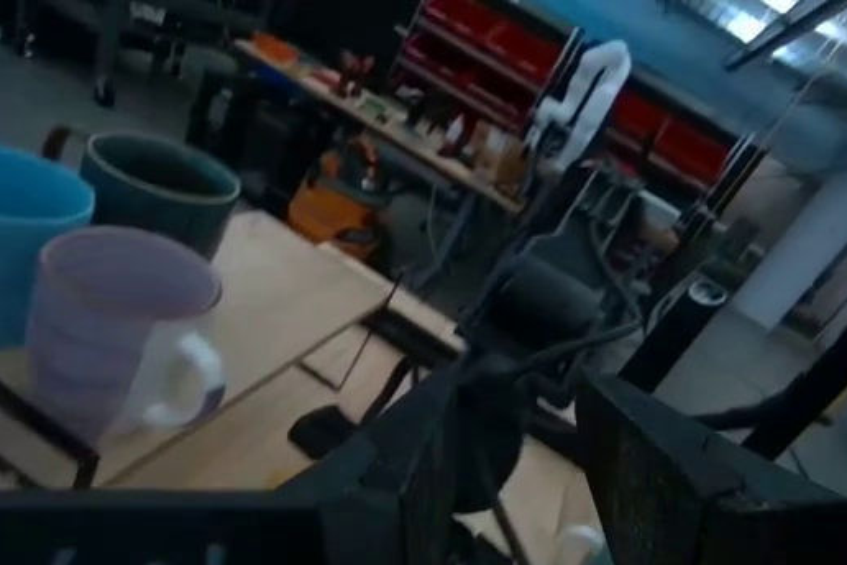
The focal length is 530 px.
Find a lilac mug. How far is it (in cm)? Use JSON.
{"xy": [127, 289], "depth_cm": 31.7}
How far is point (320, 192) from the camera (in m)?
2.625
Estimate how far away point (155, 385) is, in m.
0.286
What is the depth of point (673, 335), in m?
1.883
